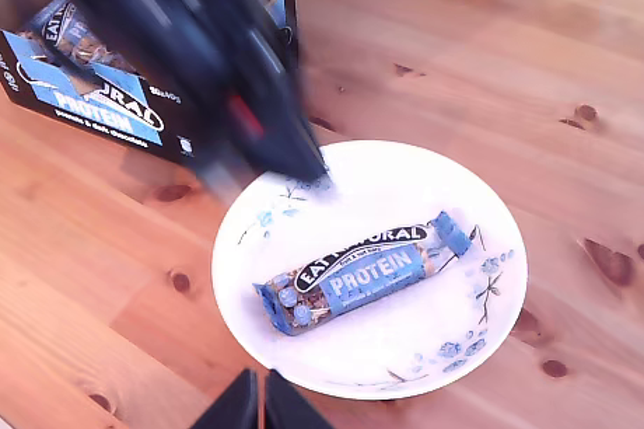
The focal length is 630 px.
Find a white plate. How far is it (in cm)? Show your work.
Position in the image: (416, 339)
Edge pixels: (235, 336), (507, 209)
Apparent size = √((507 − 235)² + (336 − 209)²) = 300 px
Physical size ≈ 19.2 cm
Distance = focal length × physical size ÷ apparent size = 630 × 19.2 ÷ 300 = 40.3 cm
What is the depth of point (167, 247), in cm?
47.0
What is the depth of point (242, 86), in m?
0.252
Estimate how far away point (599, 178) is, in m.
0.453
